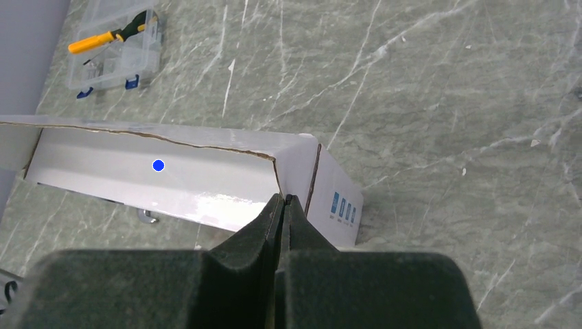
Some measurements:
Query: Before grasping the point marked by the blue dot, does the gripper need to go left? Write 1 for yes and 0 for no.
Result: 1
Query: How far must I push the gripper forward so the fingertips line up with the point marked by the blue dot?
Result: ~5 centimetres
